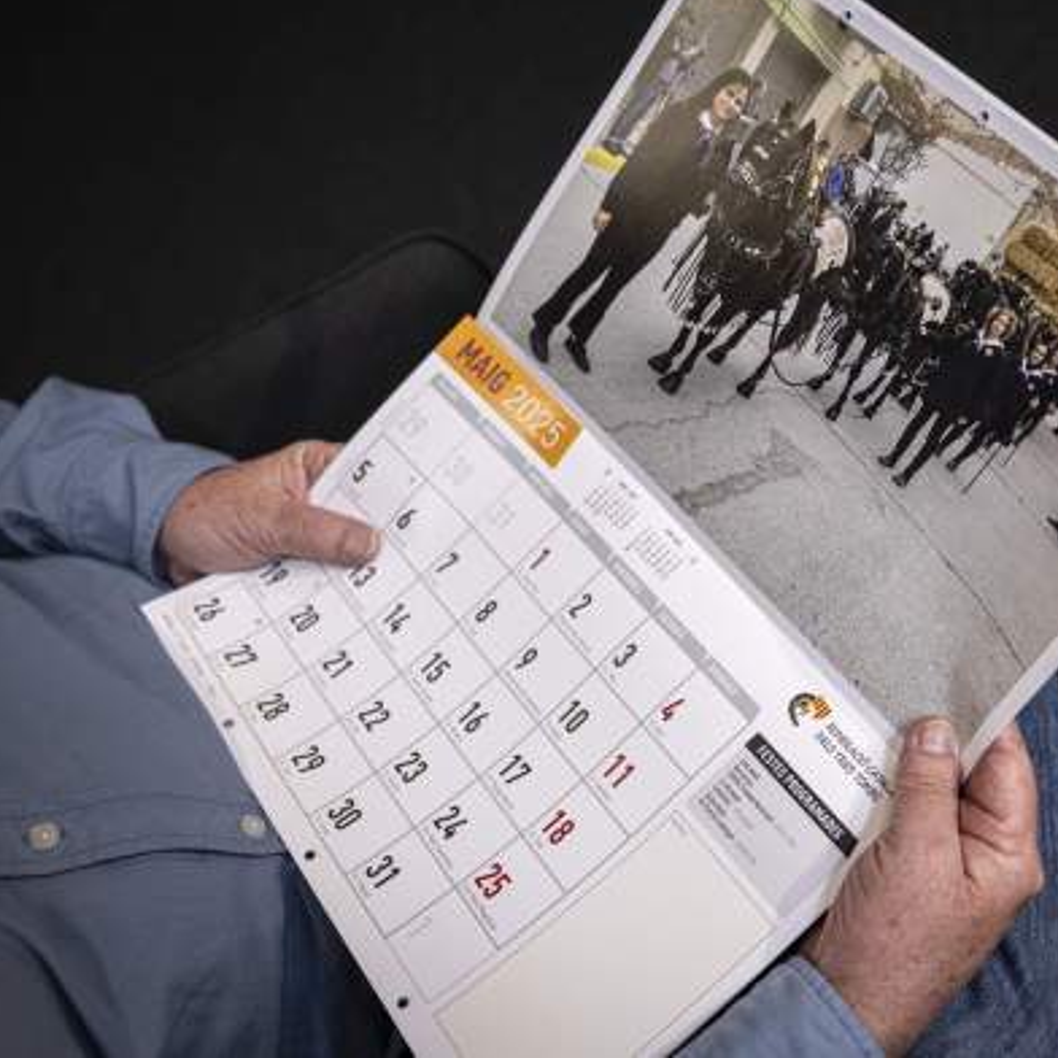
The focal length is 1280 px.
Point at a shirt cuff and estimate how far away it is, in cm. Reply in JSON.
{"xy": [163, 495], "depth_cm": 76.7}
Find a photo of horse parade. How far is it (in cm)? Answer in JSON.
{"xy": [870, 341], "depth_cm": 63.0}
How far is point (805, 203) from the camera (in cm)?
64.0
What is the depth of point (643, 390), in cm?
69.5
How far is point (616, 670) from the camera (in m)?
0.660
